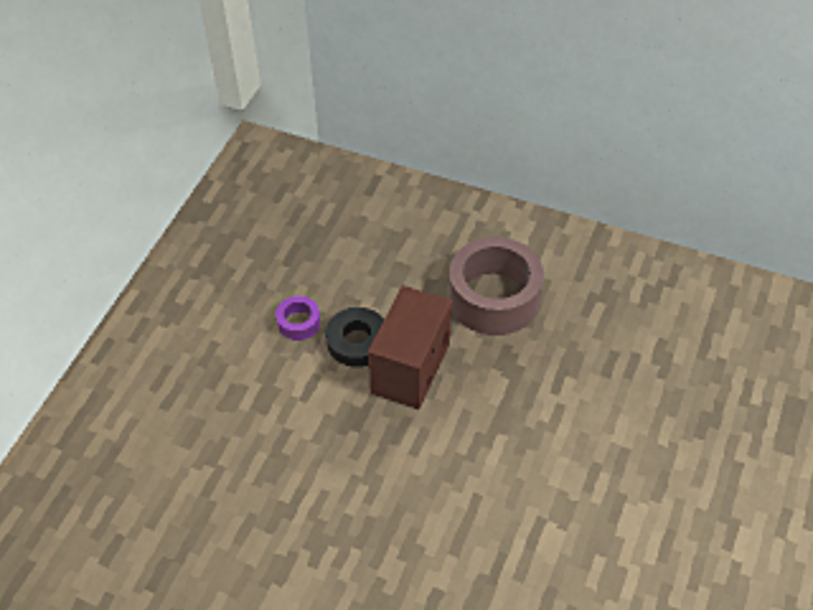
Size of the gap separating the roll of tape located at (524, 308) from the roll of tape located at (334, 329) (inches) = 3.2in
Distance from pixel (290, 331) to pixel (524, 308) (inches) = 10.4in
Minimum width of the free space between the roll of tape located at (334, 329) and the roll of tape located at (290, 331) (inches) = 0.5in
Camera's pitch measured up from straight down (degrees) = 38 deg
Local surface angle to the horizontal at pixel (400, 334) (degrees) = 0 deg
